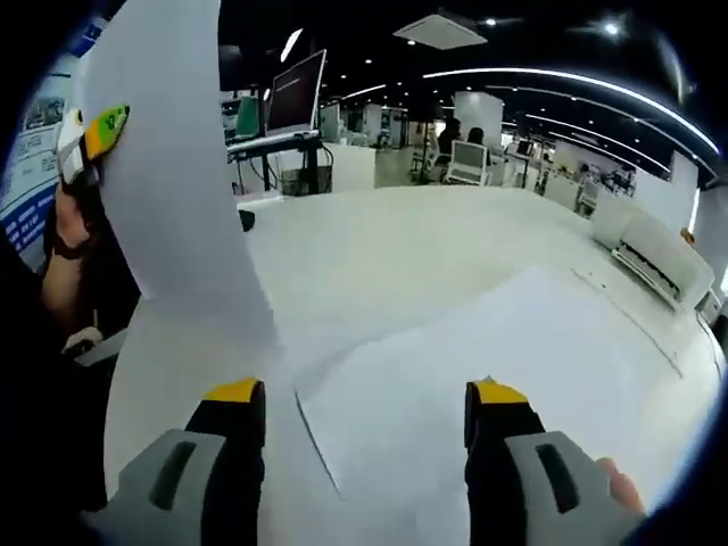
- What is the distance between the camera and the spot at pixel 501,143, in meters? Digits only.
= 4.587
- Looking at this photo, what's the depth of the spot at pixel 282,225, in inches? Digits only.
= 14.1
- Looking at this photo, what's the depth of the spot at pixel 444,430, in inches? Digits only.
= 4.4
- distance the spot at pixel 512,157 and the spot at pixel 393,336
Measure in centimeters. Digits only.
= 349.8
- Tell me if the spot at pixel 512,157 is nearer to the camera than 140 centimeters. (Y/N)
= N
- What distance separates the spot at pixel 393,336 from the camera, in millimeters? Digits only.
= 176
